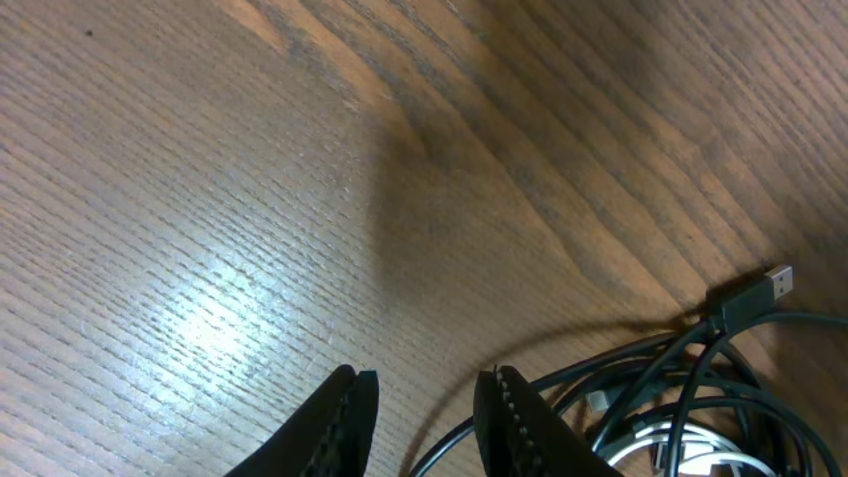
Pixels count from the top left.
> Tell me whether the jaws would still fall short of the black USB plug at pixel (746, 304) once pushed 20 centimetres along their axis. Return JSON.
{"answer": false}
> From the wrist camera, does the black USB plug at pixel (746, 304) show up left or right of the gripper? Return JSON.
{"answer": "right"}
